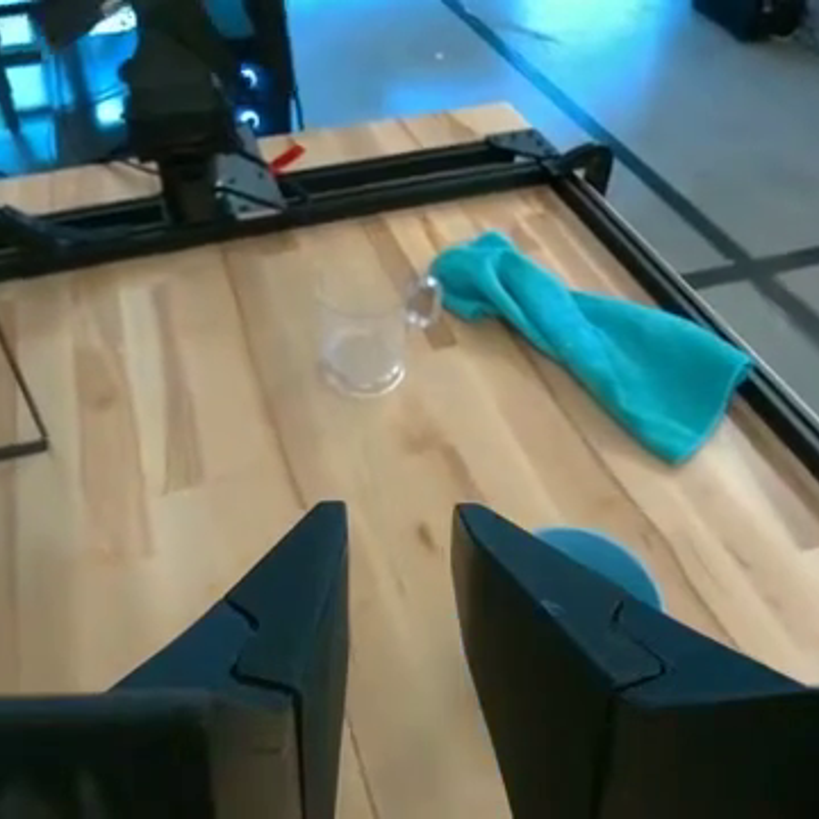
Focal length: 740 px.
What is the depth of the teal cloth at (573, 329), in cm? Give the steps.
Physical size ≈ 26.7 cm
Endpoints: (441, 253), (722, 416)
Apparent size = √((722 − 441)² + (416 − 253)²) = 325 px
Distance = focal length × physical size ÷ apparent size = 740 × 26.7 ÷ 325 = 60.8 cm
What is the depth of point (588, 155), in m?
0.754
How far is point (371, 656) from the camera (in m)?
0.433
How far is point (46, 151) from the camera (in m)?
2.424
